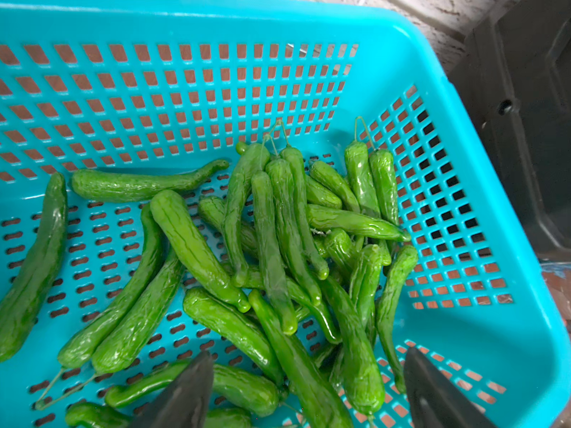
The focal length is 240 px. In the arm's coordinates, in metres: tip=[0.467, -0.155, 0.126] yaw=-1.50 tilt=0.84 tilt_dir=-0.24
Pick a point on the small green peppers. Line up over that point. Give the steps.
Small green peppers: pixel (269, 241)
Going straight down, the gripper lands at: (286, 336)
Gap right in the image ≈ -0.010 m
Gap up in the image ≈ 0.055 m
Image right, in the arm's axes = (cos(yaw), sin(yaw)) = (cos(-1.50), sin(-1.50)) = (0.071, -0.997)
Image up, in the arm's axes = (-sin(yaw), cos(yaw)) = (0.997, 0.071)
Move = gap right × image right + gap up × image up = -0.010 × (0.071, -0.997) + 0.055 × (0.997, 0.071) = (0.054, 0.014) m
New position = tip + move = (0.467, -0.155) + (0.054, 0.014) = (0.521, -0.141) m
Distance to move = √(0.054² + 0.014²) = 0.056 m
Lined up already (within 0.02 m)? 0.056 ≥ 0.02, so no
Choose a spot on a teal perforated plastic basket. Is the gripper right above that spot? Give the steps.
Teal perforated plastic basket: pixel (159, 26)
Going straight down, the gripper lands at: (286, 336)
Gap right in the image ≈ -0.078 m
Gap up in the image ≈ 0.137 m
Image right, in the arm's axes = (cos(yaw), sin(yaw)) = (cos(-1.50), sin(-1.50)) = (0.071, -0.997)
Image up, in the arm's axes = (-sin(yaw), cos(yaw)) = (0.997, 0.071)
Move = gap right × image right + gap up × image up = -0.078 × (0.071, -0.997) + 0.137 × (0.997, 0.071) = (0.131, 0.087) m
New position = tip + move = (0.467, -0.155) + (0.131, 0.087) = (0.598, -0.068) m
Distance to move = √(0.131² + 0.087²) = 0.157 m
Lined up (within 0.02 m)? 0.157 ≥ 0.02, so no
